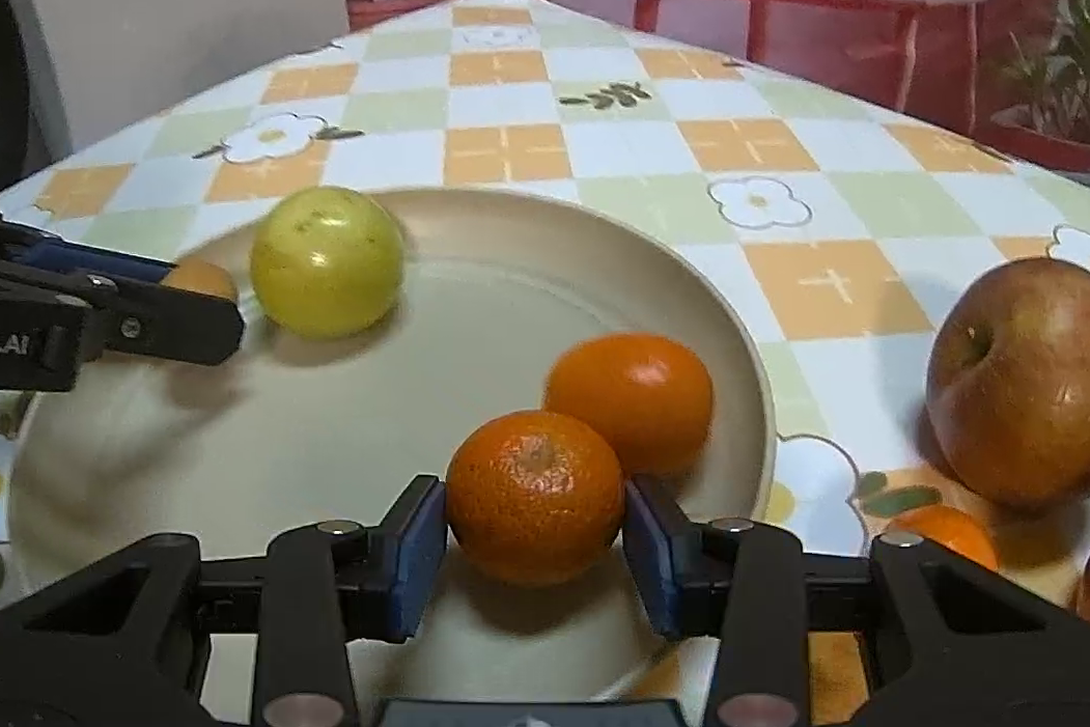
<question>Let's figure out how wide the lemon seen at [329, 256] is.</question>
<answer>The breadth of the lemon seen at [329, 256] is about 0.047m.</answer>
<question>Where along the depth axis is the tangerine seen at [536, 495], counting from the camera?</question>
<answer>The distance between the lens and the tangerine seen at [536, 495] is 0.132m.</answer>
<question>What distance is the plate seen at [288, 434] from the camera at?</question>
<answer>The estimated depth of the plate seen at [288, 434] from the camera is 0.207m.</answer>
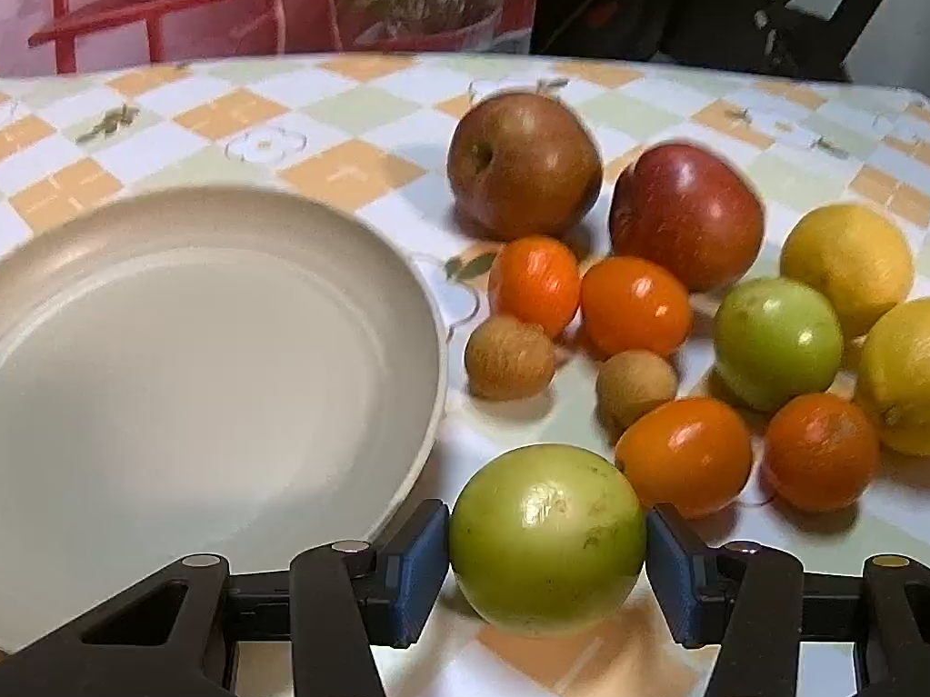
<question>Let's figure out how wide the red apple seen at [681, 211] is.</question>
<answer>The breadth of the red apple seen at [681, 211] is about 0.060m.</answer>
<question>Where along the depth axis is the plate seen at [211, 367], counting from the camera?</question>
<answer>The distance between the lens and the plate seen at [211, 367] is 0.211m.</answer>
<question>What distance is the red apple seen at [681, 211] from the camera at?</question>
<answer>The estimated depth of the red apple seen at [681, 211] from the camera is 0.235m.</answer>
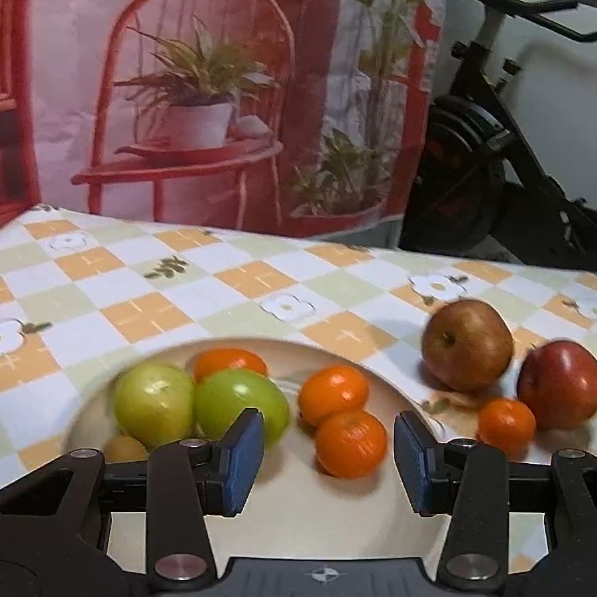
<question>Where along the depth axis is the red apple seen at [562, 381], counting from the camera?</question>
<answer>The distance between the lens and the red apple seen at [562, 381] is 0.279m.</answer>
<question>What distance is the beige plate from the camera at?</question>
<answer>The estimated depth of the beige plate from the camera is 0.231m.</answer>
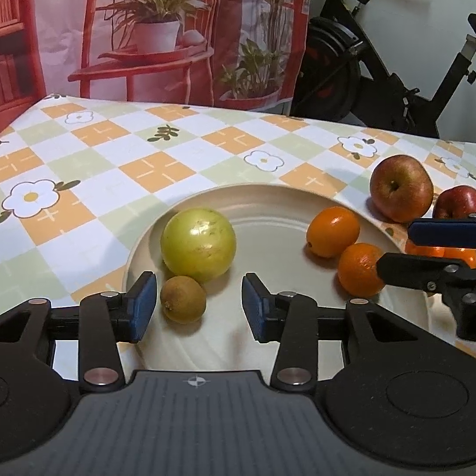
<question>Where along the depth axis is the green fruit seen at [197, 241], counting from the camera?</question>
<answer>The distance between the lens and the green fruit seen at [197, 241] is 0.186m.</answer>
<question>What distance is the tangerine seen at [334, 229] from the camera at?</question>
<answer>The estimated depth of the tangerine seen at [334, 229] from the camera is 0.213m.</answer>
